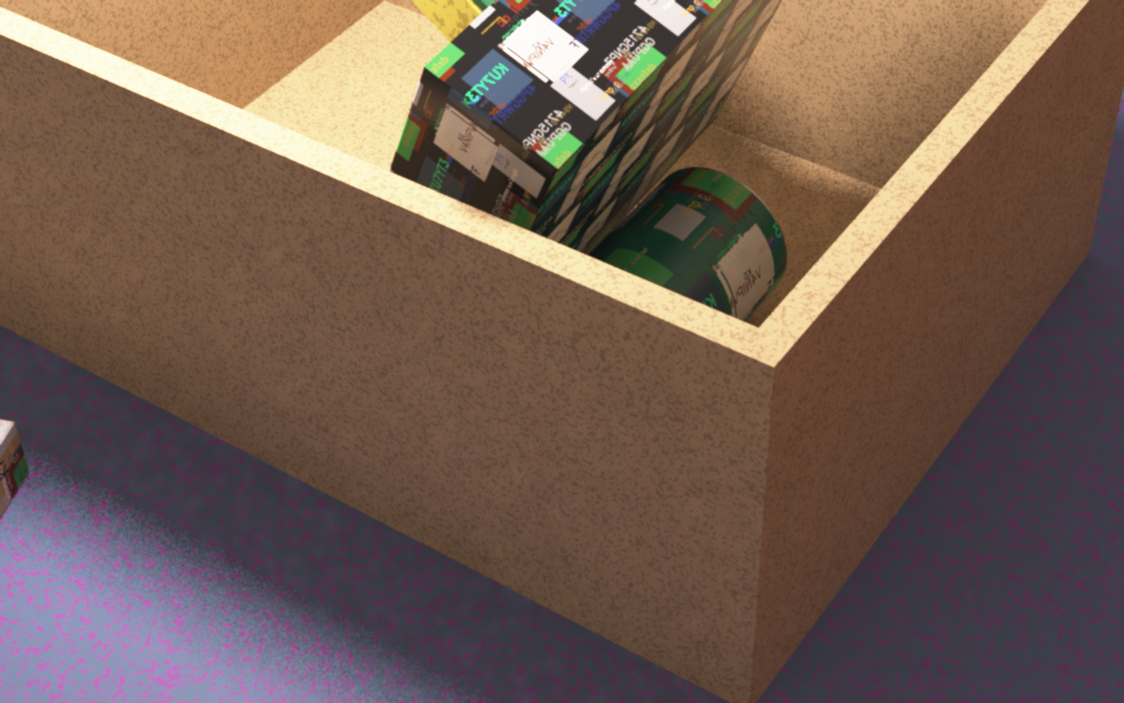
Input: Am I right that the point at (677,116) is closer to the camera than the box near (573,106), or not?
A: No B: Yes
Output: A
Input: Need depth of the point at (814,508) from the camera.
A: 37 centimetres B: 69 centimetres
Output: B
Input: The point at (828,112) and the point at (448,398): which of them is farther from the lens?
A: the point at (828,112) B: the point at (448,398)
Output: A
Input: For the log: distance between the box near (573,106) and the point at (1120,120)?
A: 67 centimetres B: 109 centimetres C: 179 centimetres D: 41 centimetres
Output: D
